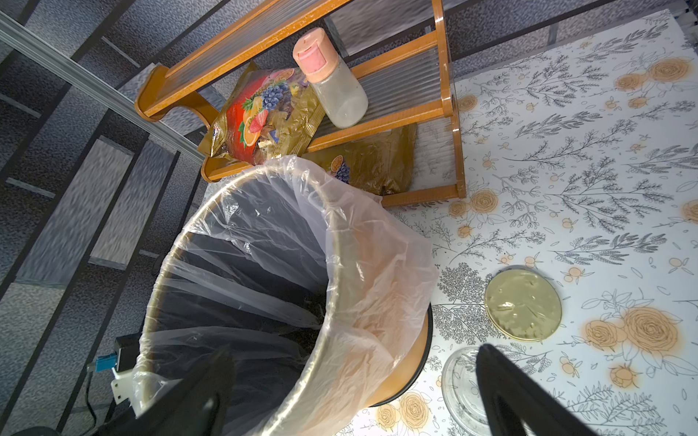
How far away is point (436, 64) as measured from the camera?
0.347 meters

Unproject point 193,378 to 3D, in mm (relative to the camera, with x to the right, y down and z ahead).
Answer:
(-50, 48, 79)

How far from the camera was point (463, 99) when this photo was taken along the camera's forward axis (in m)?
0.488

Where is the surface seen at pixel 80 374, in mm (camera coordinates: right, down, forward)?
(-629, 341, 583)

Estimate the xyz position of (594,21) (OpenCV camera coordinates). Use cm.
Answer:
(43.4, -32.5, 43.0)

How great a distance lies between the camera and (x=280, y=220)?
0.312 m

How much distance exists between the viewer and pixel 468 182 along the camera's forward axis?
0.420 m

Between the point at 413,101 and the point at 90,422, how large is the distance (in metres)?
0.952

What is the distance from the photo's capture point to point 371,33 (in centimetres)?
49.1

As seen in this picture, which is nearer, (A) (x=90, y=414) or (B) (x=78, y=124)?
(A) (x=90, y=414)

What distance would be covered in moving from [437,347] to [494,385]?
29.6cm

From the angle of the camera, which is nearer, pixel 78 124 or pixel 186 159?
pixel 78 124

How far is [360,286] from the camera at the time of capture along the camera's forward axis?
16.1 centimetres

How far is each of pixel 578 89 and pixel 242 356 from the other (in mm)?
616

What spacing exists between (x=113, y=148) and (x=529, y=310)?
0.998m

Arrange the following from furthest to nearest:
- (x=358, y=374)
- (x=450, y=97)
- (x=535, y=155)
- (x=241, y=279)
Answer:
(x=535, y=155), (x=241, y=279), (x=450, y=97), (x=358, y=374)

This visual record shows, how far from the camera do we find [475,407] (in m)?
0.305

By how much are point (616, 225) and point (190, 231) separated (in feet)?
1.694

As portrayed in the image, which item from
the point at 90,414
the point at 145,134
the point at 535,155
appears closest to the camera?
the point at 535,155

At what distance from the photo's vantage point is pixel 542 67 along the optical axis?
436 millimetres

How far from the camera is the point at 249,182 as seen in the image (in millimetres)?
264

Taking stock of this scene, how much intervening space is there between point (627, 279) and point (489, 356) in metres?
0.339

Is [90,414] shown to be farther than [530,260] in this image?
Yes
